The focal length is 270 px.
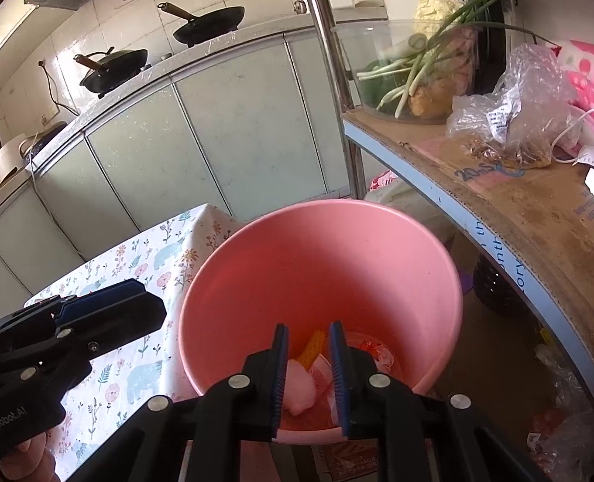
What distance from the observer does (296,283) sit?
0.311m

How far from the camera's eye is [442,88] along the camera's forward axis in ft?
0.907

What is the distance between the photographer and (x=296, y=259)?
11.79 inches

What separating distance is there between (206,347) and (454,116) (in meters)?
0.319

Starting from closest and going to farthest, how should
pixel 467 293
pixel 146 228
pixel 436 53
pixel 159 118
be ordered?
pixel 436 53 < pixel 467 293 < pixel 159 118 < pixel 146 228

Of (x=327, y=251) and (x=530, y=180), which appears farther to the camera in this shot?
(x=327, y=251)

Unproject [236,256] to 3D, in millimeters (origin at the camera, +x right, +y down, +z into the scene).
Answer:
(-61, 15, 267)

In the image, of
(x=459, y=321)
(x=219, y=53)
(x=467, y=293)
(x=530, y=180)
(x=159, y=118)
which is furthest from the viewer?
(x=159, y=118)

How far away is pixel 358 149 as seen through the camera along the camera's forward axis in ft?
1.648

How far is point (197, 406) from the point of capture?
0.218ft

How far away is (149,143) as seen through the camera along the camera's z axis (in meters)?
0.810

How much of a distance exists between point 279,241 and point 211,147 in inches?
29.11

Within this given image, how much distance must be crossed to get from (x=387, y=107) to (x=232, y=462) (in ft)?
1.329

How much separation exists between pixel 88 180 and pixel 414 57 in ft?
3.627

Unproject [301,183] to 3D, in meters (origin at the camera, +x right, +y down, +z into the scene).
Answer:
(0.016, -0.226, 1.044)

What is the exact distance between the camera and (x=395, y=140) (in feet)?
0.993

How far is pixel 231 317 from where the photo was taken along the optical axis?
0.256 meters

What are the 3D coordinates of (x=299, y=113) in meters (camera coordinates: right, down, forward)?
(0.004, -0.451, 0.871)

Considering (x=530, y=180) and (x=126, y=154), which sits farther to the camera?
(x=126, y=154)

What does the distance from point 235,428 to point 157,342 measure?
0.191 meters

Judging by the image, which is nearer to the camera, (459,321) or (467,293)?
(459,321)

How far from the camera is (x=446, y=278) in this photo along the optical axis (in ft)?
0.574

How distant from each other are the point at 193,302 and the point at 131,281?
0.301 feet
